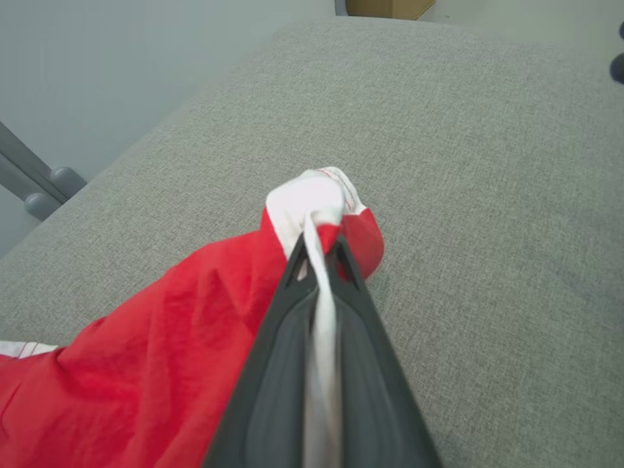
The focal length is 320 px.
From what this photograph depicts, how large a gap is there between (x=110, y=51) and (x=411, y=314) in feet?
2.09

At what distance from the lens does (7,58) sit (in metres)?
0.42

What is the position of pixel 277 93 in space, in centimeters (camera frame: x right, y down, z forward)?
(-3.7, -14.9, 33.0)

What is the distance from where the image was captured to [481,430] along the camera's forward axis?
0.510 ft

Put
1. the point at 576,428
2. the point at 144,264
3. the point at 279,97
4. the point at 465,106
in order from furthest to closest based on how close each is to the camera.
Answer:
the point at 279,97
the point at 465,106
the point at 144,264
the point at 576,428

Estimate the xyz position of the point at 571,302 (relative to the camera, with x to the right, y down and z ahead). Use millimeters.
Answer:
(154, 41, 186)

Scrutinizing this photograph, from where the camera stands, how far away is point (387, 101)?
294mm

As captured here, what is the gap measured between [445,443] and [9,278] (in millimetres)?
341

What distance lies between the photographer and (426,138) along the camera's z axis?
0.26m

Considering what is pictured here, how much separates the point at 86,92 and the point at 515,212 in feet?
2.13

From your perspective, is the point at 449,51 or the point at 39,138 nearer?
the point at 449,51

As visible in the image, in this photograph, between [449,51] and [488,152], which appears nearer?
[488,152]

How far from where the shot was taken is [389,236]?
21.2cm

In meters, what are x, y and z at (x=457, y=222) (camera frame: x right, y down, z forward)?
(0.099, -0.008, 0.215)

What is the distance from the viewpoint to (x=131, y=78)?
0.57m

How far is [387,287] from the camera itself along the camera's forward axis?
0.19 m

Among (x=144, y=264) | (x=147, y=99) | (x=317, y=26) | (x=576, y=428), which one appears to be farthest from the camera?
(x=147, y=99)

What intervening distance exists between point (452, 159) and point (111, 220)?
28.5 cm

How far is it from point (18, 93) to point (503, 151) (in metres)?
0.64

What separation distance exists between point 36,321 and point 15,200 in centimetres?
40.9

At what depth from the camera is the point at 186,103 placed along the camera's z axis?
0.37 m

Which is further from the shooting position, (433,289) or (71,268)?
(71,268)

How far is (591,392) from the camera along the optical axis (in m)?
0.17
